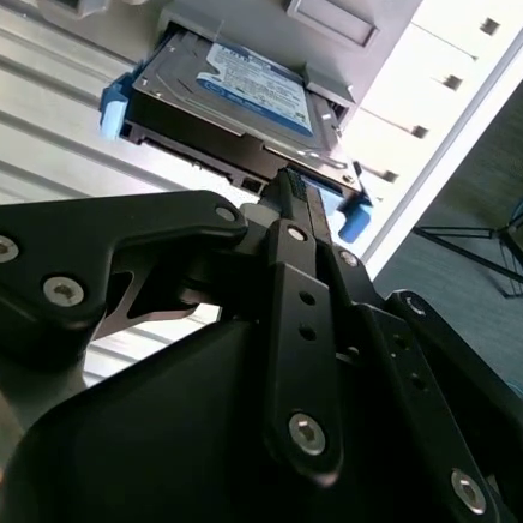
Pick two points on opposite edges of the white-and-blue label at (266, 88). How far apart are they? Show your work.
True size ~ 5.7 cm
Opposite edges: (207, 60), (307, 108)
Apparent size = sqrt((307 - 207)**2 + (108 - 60)**2) = 111 px
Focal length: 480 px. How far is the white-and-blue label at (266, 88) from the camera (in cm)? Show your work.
Depth = focal length * true size / apparent size = 480 * 5.7 / 111 = 24.6 cm
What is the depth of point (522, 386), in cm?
168.5
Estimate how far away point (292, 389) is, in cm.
7.0
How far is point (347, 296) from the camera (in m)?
0.108
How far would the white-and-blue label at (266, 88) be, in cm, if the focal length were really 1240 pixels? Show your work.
Depth = focal length * true size / apparent size = 1240 * 5.7 / 111 = 63.7 cm
